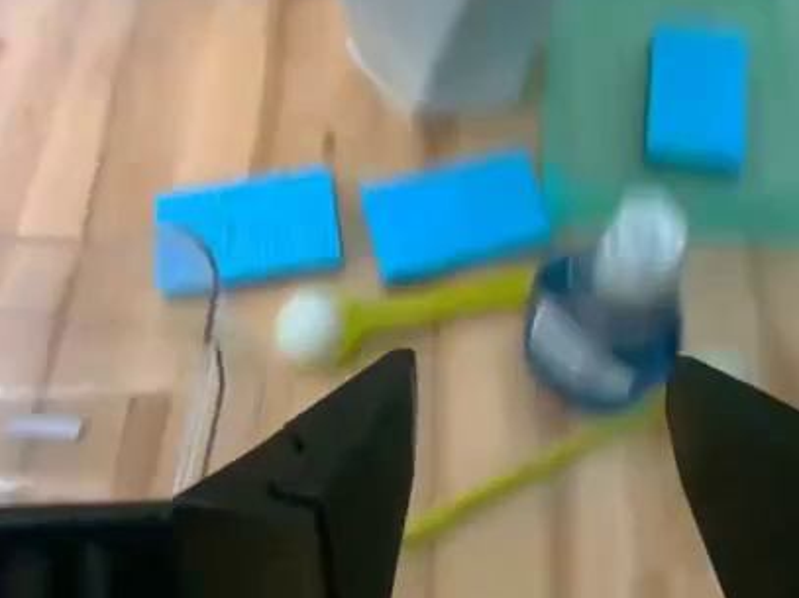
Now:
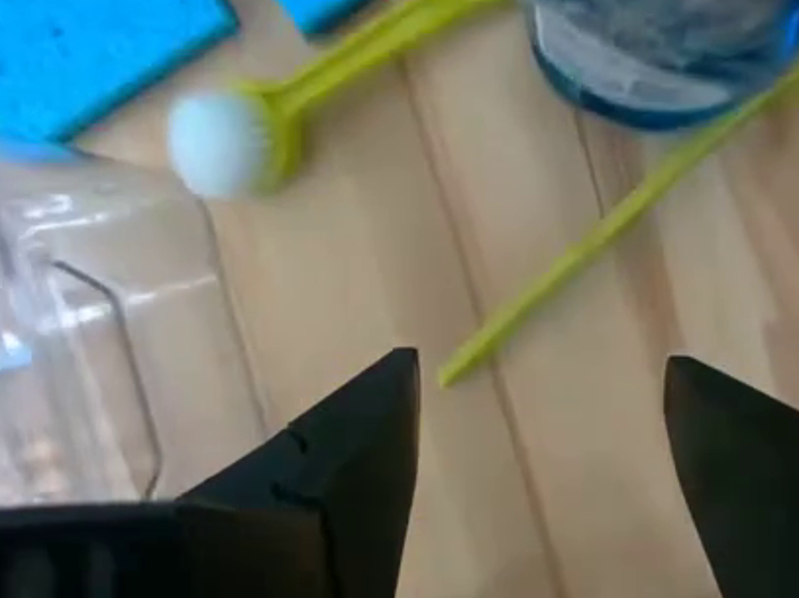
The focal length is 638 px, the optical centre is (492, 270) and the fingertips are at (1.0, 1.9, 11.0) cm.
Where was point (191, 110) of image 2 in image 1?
[298, 303]
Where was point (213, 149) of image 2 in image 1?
[304, 329]
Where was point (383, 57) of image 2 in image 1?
[431, 311]
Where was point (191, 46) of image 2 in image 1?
[312, 266]
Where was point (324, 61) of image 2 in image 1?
[392, 303]
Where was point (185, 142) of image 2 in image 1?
[287, 319]
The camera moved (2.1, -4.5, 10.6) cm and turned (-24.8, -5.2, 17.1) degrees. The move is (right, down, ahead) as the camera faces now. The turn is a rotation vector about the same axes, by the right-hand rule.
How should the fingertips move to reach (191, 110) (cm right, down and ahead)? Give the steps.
In image 1: (298, 303)
Lens distortion: small
Without the rotation = (298, 303) rotated by (24.8, 5.2, -17.1) degrees = (327, 73)
Parallax in x = 327 - 191 = 136 px
Pixels from centre = 327 - 492 = -165 px
Depth = (focal length * move right - pixels from centre * move ahead) / parallax = (638 * 2.1 - (-165) * 10.6) / 136 = (1339.8 - (-1749)) / 136 = 3088.8 / 136 = 22.7 cm
Right of the camera = (x - centre x) * depth / focal length = (191 - 492) * 22.7 / 638 = -10.7 cm
Down from the camera = (y - centre y) * depth / focal length = (110 - 270) * 22.7 / 638 = -5.7 cm
Offset = (right, down, depth) - fingertips = (-10.7, -5.7, 22.7) - (1.0, 1.9, 11.0) = (-11.7, -7.6, 11.7) cm
If I closed now, would that point be between the fingertips? no
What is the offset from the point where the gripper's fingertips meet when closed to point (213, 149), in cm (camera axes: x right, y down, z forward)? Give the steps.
In image 1: (304, 329)
Lens distortion: small
Without the rotation = (304, 329) rotated by (24.8, 5.2, -17.1) degrees = (344, 97)
Parallax in x = 344 - 213 = 131 px
Pixels from centre = 344 - 492 = -148 px
Depth = (focal length * move right - pixels from centre * move ahead) / parallax = (638 * 2.1 - (-148) * 10.6) / 131 = (1339.8 - (-1568.8)) / 131 = 2908.6 / 131 = 22.2 cm
Right of the camera = (x - centre x) * depth / focal length = (213 - 492) * 22.2 / 638 = -9.7 cm
Down from the camera = (y - centre y) * depth / focal length = (149 - 270) * 22.2 / 638 = -4.2 cm
Offset = (right, down, depth) - fingertips = (-9.7, -4.2, 22.2) - (1.0, 1.9, 11.0) = (-10.7, -6.1, 11.2) cm
If I closed now, would that point be between the fingertips? no
